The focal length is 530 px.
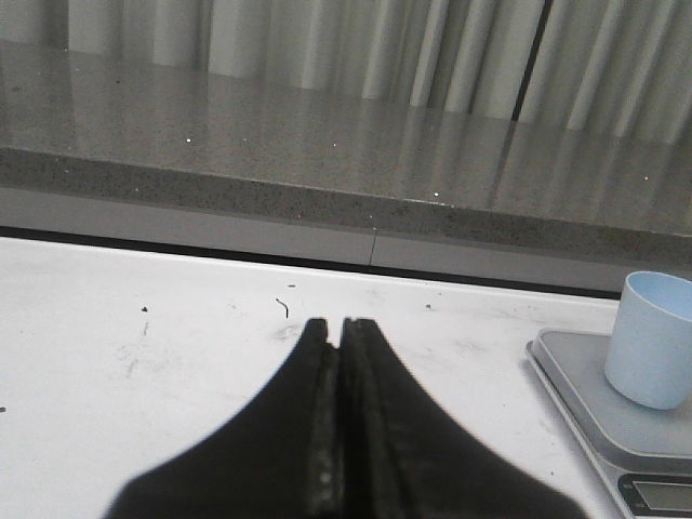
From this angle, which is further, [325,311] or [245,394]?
[325,311]

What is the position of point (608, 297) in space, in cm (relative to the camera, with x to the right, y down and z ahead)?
(32.5, 7.8, 66.5)

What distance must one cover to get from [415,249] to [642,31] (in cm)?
91.8

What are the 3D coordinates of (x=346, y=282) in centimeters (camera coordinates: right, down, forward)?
(0.0, 5.2, 58.3)

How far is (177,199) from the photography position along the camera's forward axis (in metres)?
0.558

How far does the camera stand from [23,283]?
1.586 feet

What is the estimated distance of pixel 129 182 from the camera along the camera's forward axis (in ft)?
1.790

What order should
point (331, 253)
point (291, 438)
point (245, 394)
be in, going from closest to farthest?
point (291, 438)
point (245, 394)
point (331, 253)

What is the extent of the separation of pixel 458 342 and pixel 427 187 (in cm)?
19.8

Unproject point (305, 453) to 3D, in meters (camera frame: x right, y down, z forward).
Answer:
(-0.005, 0.027, 0.067)

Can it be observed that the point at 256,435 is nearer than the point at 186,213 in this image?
Yes

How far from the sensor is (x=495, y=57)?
1.167m

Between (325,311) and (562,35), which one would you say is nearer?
(325,311)

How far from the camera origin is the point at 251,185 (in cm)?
55.4

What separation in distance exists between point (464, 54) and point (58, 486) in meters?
1.078

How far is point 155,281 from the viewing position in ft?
1.715

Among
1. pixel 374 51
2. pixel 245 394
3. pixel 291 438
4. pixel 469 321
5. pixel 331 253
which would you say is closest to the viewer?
pixel 291 438

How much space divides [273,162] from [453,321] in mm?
271

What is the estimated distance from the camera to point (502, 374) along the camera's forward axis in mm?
474

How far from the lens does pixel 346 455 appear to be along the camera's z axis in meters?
0.091

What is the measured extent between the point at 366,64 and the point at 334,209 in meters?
0.659

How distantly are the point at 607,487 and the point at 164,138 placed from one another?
55.6 centimetres

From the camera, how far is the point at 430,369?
0.464 metres
